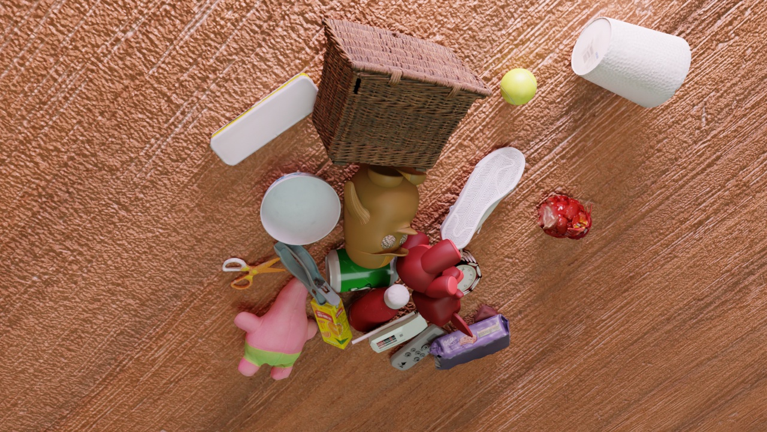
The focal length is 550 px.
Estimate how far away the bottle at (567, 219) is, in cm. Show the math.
Edge pixels: (537, 220), (591, 220)
Physical size across the line of sight ≈ 11.6 cm
Size in pixels = 591 − 537 = 54 px
Depth = focal length × physical size / size in pixels = 550 × 11.6 / 54 = 118.1 cm
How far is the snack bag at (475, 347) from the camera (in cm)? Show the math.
Edge pixels: (429, 353), (508, 321)
Physical size across the line of sight ≈ 20.5 cm
Size in pixels = √((508 − 429)² + (353 − 321)²) = 85 px
Depth = focal length × physical size / size in pixels = 550 × 20.5 / 85 = 132.6 cm
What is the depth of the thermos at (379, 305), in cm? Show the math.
Edge pixels: (349, 322), (407, 289)
Physical size across the line of sight ≈ 13.6 cm
Size in pixels = √((407 − 349)² + (322 − 289)²) = 67 px
Depth = focal length × physical size / size in pixels = 550 × 13.6 / 67 = 111.6 cm
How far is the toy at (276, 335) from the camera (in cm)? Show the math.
Edge pixels: (287, 283), (287, 377)
Physical size across the line of sight ≈ 19.8 cm
Size in pixels = 377 − 283 = 94 px
Depth = focal length × physical size / size in pixels = 550 × 19.8 / 94 = 115.9 cm
